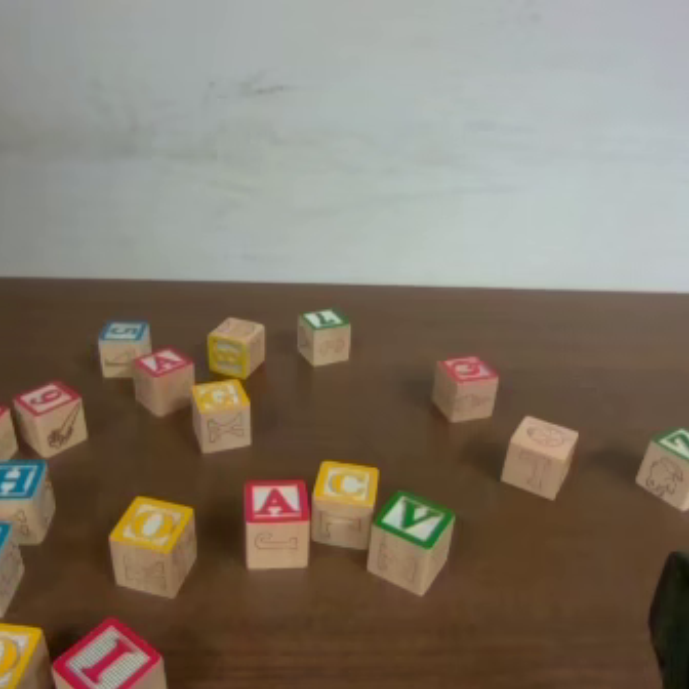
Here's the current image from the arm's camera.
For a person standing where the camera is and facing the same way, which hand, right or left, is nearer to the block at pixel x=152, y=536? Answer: left
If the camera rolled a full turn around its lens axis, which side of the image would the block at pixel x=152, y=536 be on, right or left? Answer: left
